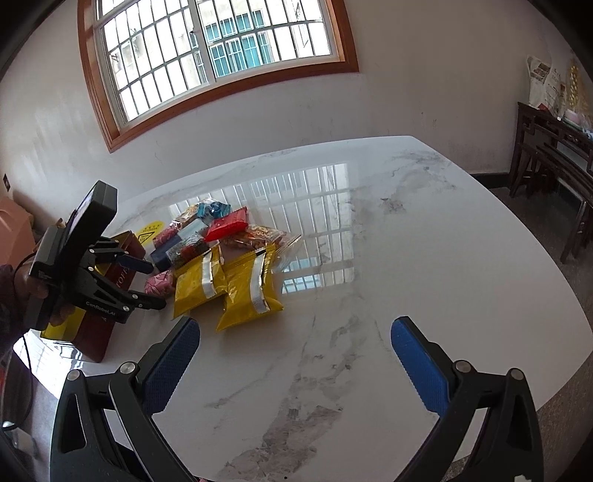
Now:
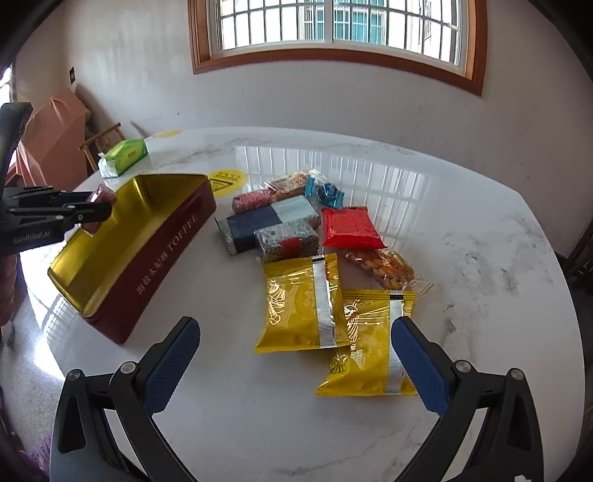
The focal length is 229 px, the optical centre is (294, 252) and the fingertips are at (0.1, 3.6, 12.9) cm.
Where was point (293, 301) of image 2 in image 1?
[188, 282]
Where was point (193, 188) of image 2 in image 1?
[122, 242]
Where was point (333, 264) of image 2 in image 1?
[216, 251]
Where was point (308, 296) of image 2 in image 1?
[196, 276]
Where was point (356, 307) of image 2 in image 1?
[235, 270]
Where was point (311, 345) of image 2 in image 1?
[202, 301]
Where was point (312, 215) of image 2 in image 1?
[202, 228]
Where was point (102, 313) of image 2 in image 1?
[83, 335]
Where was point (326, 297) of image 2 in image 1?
[209, 271]
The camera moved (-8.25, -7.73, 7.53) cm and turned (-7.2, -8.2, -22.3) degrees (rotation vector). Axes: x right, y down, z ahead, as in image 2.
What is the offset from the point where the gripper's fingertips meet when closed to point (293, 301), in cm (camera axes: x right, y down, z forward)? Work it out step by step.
In image 1: (188, 282)
Lens distortion: small
Corrected for the turn = (188, 282) rotated by (7.2, 8.2, 22.3) degrees = (227, 219)
Shift in y = 219 - 301 = -82 px
Pixels from centre = 219 - 252 = -33 px
Depth = (focal length × move down - pixels from centre × move ahead) / shift = (229 × (-7.73) - (-33) × 7.53) / (-82) = (-1770.17 - (-248.49)) / (-82) = -1521.68 / (-82) = 18.6 cm
Right of the camera = (x - centre x) × depth / focal length = (293 - 294) × 18.6 / 229 = -0.1 cm
Down from the camera = (y - centre y) × depth / focal length = (301 - 252) × 18.6 / 229 = 4.0 cm
Offset = (right, down, depth) - fingertips = (-0.1, 4.0, 18.6) - (0.1, 3.6, 12.9) = (-0.2, 0.4, 5.7) cm
Would the fingertips close on that exact spot? no
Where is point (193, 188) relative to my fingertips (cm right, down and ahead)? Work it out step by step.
In image 1: (122, 242)
Lens distortion: too large to triangulate
Depth by eye ≈ 30.6 cm
Right of the camera ≈ -15.0 cm
Down from the camera ≈ -9.4 cm
Offset = (right, down, depth) - fingertips = (-15.0, -9.4, 30.6) - (0.1, 3.6, 12.9) = (-15.1, -13.0, 17.7) cm
Would the fingertips close on that exact spot? no
